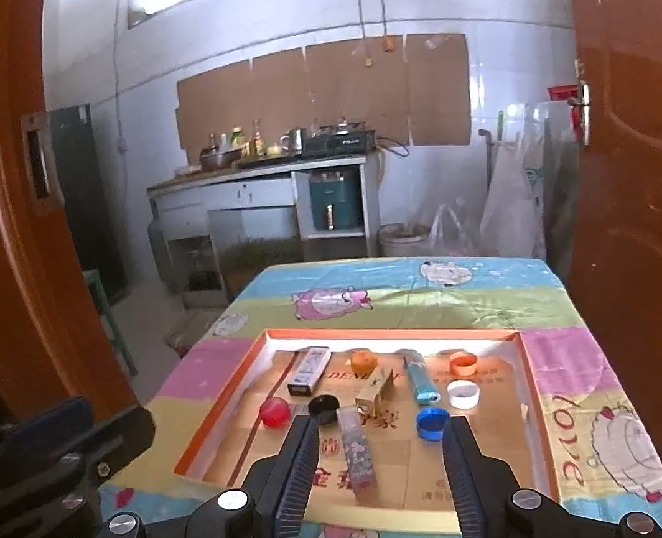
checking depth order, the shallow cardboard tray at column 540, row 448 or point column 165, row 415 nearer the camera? Should be the shallow cardboard tray at column 540, row 448.
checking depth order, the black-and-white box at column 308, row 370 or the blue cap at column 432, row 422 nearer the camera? Should be the blue cap.
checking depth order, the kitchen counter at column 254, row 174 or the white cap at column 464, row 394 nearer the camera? Should be the white cap.
